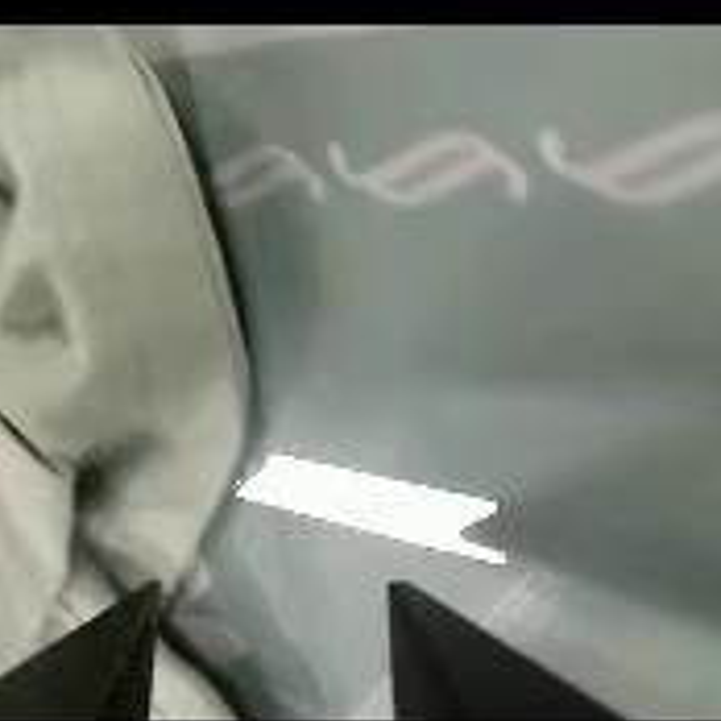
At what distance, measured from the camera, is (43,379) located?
18.7 cm

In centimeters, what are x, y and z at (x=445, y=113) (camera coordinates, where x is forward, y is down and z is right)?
(14.2, -3.5, 1.2)

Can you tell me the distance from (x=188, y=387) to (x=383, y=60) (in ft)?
0.252

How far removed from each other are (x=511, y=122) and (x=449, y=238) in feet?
0.067

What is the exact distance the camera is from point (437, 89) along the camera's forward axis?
141 mm

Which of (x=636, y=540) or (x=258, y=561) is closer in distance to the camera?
(x=636, y=540)

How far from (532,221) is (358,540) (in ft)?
0.258

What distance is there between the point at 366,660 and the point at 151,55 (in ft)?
0.424

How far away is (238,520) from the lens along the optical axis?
21.1cm

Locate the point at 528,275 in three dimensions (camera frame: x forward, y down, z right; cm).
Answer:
(14.4, -1.2, 2.4)

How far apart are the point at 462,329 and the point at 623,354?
0.026m

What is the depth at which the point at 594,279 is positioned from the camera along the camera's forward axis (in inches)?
5.43

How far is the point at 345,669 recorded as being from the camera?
0.678 feet

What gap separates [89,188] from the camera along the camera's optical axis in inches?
6.68

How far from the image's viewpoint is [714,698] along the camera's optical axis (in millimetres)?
151

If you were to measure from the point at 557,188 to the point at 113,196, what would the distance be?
0.260 ft

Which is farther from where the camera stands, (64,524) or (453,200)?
(64,524)

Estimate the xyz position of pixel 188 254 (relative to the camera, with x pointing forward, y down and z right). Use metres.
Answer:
(0.176, -0.020, -0.032)

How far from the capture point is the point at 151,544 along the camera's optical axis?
0.217 m

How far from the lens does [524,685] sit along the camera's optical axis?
143 millimetres
